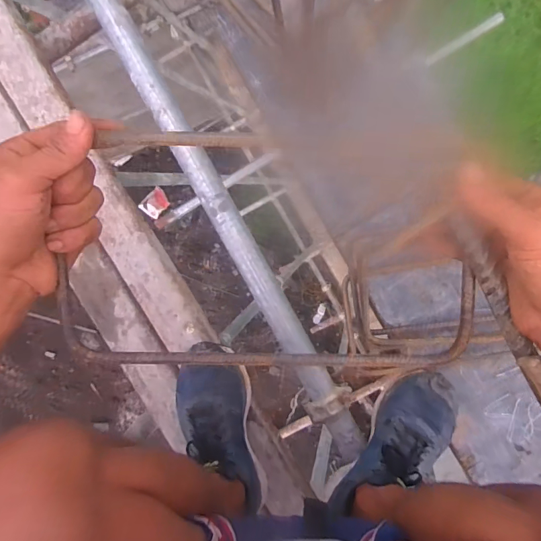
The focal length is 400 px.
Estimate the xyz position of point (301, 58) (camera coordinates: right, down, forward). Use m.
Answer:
(0.049, -0.334, 0.637)

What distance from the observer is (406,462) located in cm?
57.9

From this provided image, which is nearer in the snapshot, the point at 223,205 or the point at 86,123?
the point at 86,123

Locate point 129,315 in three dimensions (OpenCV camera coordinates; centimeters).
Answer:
(-24.1, 7.7, 69.2)

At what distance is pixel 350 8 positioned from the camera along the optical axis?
61.2cm

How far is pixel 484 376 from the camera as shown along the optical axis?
64.0 cm

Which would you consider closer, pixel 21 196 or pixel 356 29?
pixel 21 196

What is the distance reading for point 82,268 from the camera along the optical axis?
2.296 ft

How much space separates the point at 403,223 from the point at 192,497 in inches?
18.68

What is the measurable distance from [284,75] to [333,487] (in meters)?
0.671

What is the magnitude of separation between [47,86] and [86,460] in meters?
0.634

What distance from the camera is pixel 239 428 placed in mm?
640

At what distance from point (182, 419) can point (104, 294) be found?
248 millimetres

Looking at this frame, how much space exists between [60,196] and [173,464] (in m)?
0.260

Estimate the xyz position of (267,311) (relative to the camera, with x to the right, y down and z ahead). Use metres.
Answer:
(-0.005, 0.067, 0.652)

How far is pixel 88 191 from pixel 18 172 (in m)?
0.050

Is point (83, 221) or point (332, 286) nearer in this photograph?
point (83, 221)

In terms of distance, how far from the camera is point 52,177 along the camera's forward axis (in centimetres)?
25.8

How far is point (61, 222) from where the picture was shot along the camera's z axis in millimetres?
278

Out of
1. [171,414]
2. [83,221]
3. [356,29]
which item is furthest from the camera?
[171,414]

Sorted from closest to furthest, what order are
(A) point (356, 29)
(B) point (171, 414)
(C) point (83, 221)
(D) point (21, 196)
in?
(D) point (21, 196)
(C) point (83, 221)
(A) point (356, 29)
(B) point (171, 414)

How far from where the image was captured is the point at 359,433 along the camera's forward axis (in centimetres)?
67.0

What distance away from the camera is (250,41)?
0.613 meters
